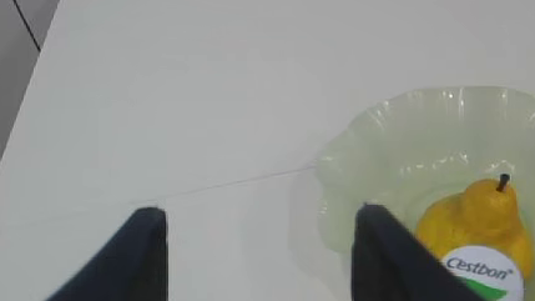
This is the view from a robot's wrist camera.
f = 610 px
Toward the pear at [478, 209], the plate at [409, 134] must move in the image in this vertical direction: down.
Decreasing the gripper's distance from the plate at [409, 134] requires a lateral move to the right.
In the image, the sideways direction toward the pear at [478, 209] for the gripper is right.
